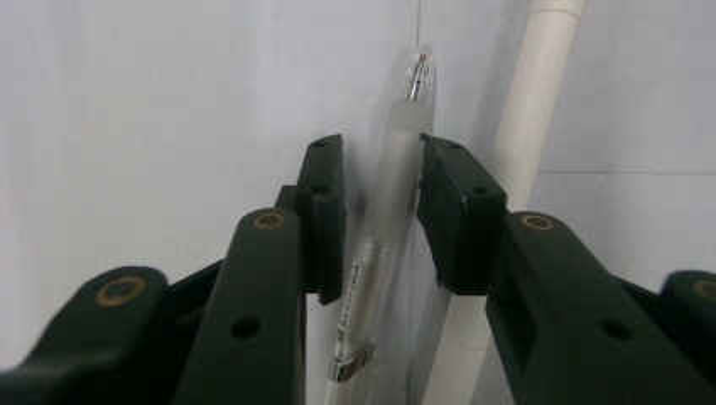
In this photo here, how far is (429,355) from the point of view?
0.113m

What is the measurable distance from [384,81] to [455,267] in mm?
58

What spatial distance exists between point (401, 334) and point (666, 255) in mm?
80

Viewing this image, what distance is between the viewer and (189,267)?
0.116 metres

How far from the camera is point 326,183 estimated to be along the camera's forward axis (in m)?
0.079

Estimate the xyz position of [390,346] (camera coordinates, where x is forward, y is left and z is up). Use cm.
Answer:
(11.3, -1.0, -4.5)

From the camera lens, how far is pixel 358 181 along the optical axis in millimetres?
105

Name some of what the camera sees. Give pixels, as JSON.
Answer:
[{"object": "clear pen", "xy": [377, 253]}]

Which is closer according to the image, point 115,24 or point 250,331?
point 250,331

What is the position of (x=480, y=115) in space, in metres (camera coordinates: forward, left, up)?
(0.106, -0.035, 0.025)

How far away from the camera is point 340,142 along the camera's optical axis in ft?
0.339

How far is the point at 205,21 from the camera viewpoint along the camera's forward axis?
0.109m

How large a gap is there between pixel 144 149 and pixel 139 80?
2.1cm

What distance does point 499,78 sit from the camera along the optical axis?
0.104 metres

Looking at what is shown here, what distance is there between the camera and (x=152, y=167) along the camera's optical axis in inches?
4.50

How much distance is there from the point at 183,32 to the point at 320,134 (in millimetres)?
52

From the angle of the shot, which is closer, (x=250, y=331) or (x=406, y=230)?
(x=250, y=331)
